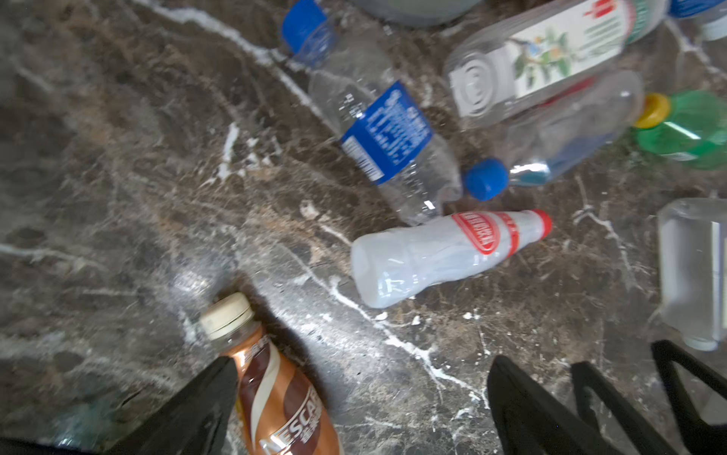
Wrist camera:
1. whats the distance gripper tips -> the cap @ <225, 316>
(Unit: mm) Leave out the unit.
126
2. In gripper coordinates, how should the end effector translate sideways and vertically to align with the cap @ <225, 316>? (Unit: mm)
93 to the left / 44 down
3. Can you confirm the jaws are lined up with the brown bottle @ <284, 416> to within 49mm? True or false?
false
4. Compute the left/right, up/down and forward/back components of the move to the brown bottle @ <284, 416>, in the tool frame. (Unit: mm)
53 to the left / 104 down / 44 forward
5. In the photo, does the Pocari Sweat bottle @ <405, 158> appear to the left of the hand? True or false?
false
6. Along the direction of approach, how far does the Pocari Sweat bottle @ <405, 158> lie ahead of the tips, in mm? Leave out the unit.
105
